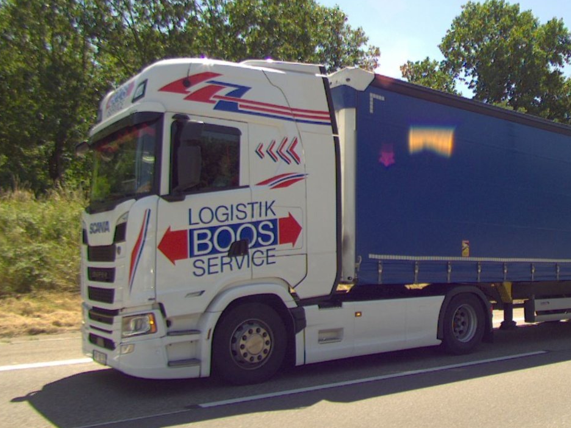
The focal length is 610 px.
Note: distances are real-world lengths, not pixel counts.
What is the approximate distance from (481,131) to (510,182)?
105 cm

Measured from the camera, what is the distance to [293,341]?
24.7ft

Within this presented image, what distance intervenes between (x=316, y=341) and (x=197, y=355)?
156 centimetres

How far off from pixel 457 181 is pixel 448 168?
26 centimetres

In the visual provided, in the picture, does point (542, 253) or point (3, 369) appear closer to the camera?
point (3, 369)

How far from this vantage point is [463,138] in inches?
367

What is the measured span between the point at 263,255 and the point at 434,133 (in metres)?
3.38

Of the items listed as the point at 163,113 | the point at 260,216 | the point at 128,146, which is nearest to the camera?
the point at 260,216

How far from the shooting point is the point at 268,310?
7412mm

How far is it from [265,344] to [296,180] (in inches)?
78.5

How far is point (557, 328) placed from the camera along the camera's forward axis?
478 inches

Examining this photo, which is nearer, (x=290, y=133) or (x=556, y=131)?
(x=290, y=133)

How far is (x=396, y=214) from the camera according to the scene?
27.9ft

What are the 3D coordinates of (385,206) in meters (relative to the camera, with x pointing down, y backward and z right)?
(-0.10, -8.39, 1.39)

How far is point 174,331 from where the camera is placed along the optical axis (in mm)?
7161

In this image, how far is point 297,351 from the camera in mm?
7504

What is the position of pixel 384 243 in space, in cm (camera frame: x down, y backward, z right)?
(39, -835, 139)

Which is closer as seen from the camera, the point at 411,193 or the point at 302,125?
the point at 302,125

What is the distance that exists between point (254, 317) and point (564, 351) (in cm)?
517

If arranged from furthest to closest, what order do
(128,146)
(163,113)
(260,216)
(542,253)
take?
(542,253), (128,146), (163,113), (260,216)

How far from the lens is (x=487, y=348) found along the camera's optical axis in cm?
950

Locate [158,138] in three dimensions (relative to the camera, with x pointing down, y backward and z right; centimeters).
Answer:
(-93, -824, -159)

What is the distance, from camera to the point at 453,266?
29.8 feet
